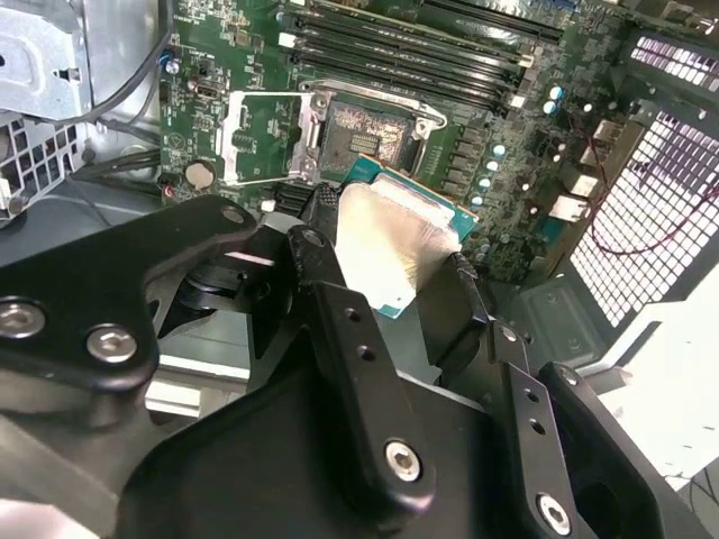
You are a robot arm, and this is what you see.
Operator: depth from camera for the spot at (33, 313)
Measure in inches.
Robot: 2.4
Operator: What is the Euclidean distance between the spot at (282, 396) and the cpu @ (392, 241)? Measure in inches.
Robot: 3.2
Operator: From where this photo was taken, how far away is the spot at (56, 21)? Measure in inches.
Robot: 8.1
